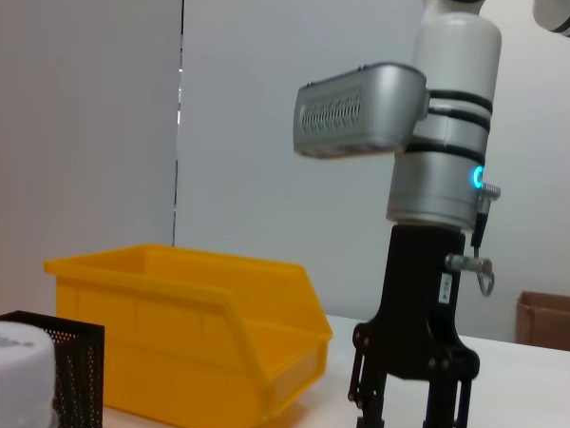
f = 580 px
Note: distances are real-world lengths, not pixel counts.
The straight-line distance between the point at (489, 332) and the point at (18, 204) is 87.5 in.
Checking the point at (18, 204) against the point at (404, 341), the one with less depth is the point at (404, 341).
The point at (132, 205) lies at roughly 31.5 in from the camera.
From the viewpoint of this photo, the point at (362, 264) is 33.5 in away.
The point at (489, 332) sits 96.5 in from the camera.
Judging by eye, the point at (198, 288) is 17.0 in from the camera.
